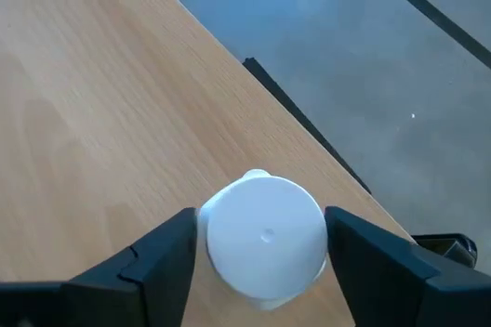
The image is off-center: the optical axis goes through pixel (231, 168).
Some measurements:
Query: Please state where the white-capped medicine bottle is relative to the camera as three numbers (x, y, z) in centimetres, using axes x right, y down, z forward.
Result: (0.8, 2.0, 9.3)
